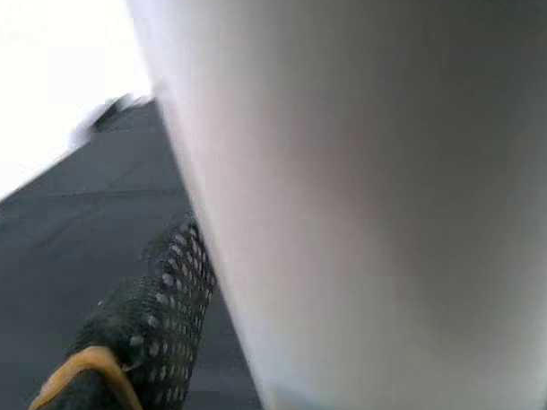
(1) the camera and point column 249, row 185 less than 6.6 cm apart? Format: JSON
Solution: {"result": true}
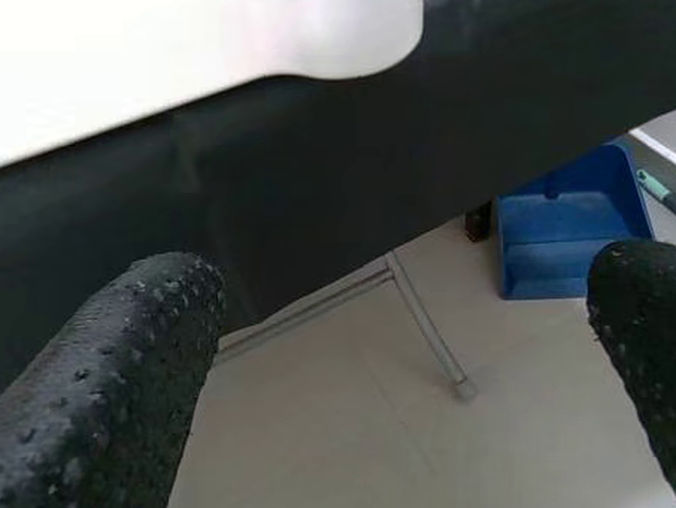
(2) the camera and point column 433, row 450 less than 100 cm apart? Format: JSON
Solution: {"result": true}
